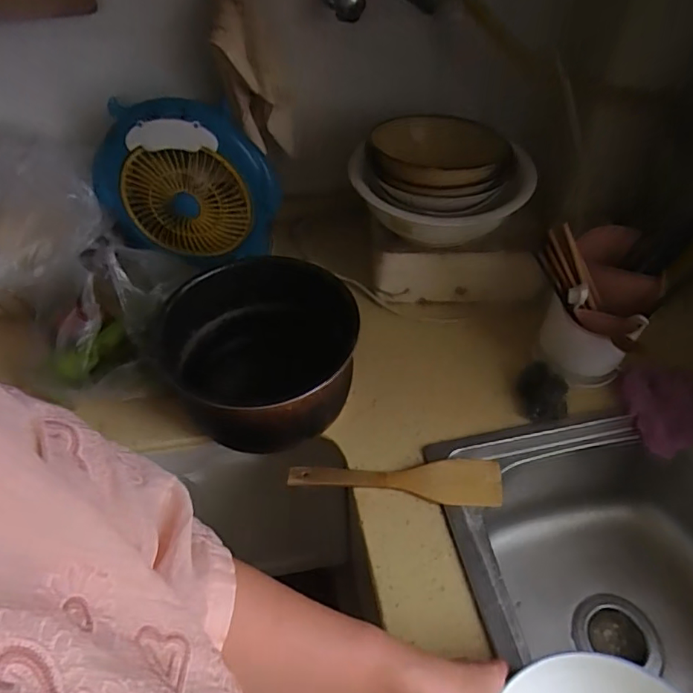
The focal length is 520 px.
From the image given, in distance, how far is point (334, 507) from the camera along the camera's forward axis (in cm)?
82.4

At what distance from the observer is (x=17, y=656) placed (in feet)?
0.588

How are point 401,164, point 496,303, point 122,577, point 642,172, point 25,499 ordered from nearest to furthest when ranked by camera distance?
point 25,499
point 122,577
point 401,164
point 496,303
point 642,172

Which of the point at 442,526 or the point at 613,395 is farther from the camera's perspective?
the point at 613,395

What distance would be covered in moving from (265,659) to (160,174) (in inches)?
23.94

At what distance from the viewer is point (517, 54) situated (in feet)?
2.736

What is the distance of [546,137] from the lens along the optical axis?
1.064 m

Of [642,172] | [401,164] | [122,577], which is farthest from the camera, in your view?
[642,172]

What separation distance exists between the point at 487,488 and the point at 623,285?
0.287 meters

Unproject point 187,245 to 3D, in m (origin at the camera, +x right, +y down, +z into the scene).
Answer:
(-0.238, -0.152, 0.786)

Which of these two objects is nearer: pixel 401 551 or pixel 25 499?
pixel 25 499

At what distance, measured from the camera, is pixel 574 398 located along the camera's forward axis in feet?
2.197

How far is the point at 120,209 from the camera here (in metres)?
0.755

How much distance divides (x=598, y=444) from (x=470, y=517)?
0.204 meters

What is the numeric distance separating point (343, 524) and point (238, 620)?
1.682 feet

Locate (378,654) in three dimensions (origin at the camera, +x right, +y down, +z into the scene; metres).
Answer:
(0.022, 0.211, 0.356)

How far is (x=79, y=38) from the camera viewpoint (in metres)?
0.721

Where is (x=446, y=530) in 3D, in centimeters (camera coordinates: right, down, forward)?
(11.0, 20.3, 57.2)

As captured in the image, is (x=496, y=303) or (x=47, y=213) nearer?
(x=47, y=213)

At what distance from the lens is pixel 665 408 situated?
643 millimetres

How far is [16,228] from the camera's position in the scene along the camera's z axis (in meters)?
0.653

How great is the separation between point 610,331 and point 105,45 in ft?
2.468

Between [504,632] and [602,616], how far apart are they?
252mm
